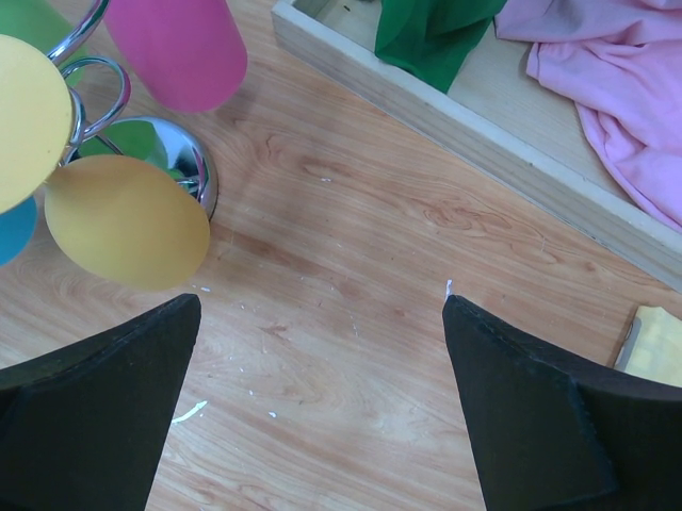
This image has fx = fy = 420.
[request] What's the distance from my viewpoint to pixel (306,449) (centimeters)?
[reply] approx. 34.8 cm
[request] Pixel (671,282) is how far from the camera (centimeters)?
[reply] approx. 37.0 cm
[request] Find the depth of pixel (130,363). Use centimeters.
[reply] approx. 10.2 cm
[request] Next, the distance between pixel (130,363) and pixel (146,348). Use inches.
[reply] approx. 0.3 in
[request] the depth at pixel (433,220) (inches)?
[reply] approx. 15.4 in
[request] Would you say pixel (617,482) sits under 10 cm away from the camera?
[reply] yes
